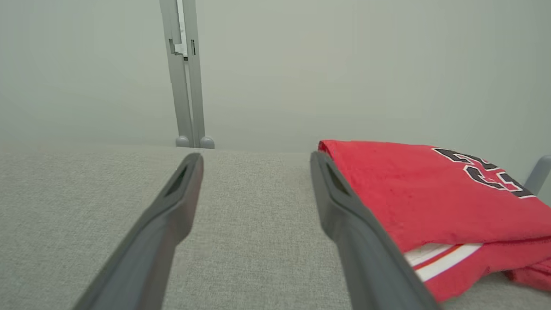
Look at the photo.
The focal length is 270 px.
**Question:** I want to know how far the grey metal post near x=184, y=53 is from the camera. Roughly is fine.
**Answer:** 0.64 m

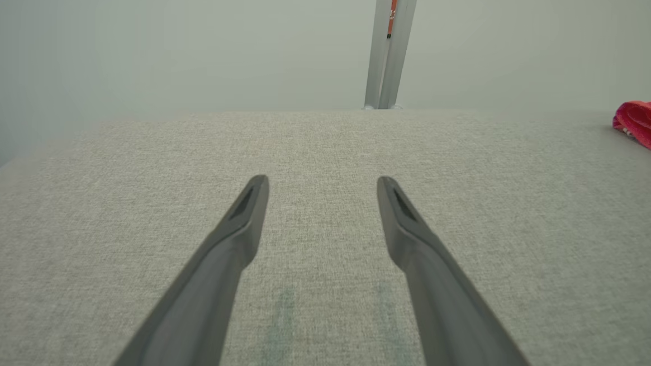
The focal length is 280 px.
**Question:** I want to know how far the grey post near x=392, y=39 is from the camera. Roughly is fine.
**Answer:** 0.57 m

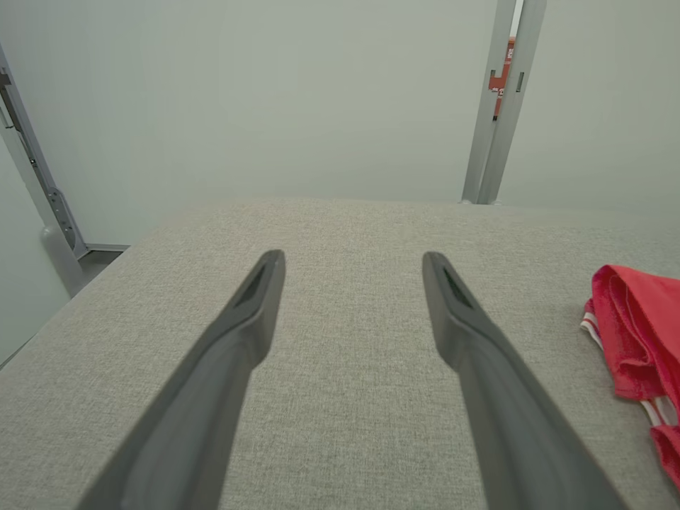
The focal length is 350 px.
**Question:** I want to know how far point x=77, y=62 is from the camera. Roughly is fine.
**Answer:** 0.67 m

